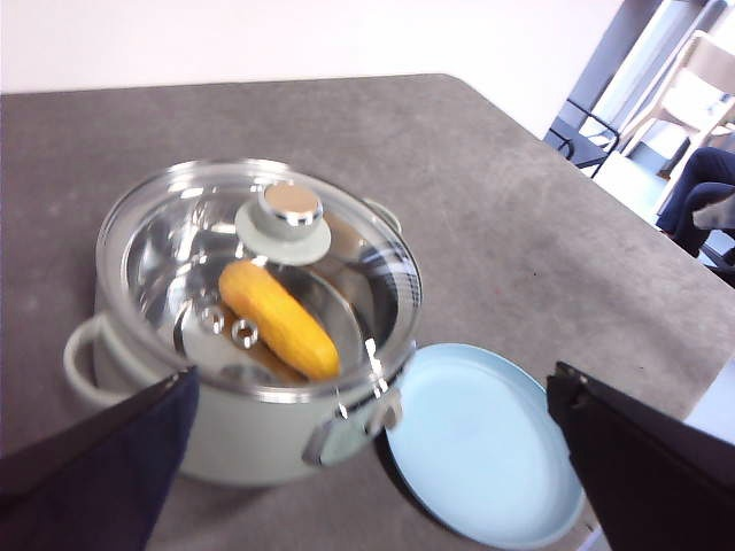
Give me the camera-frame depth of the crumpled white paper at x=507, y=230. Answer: No crumpled white paper visible
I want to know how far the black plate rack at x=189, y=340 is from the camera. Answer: Not in view
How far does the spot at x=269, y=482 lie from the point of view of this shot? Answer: Approx. 38.5 centimetres
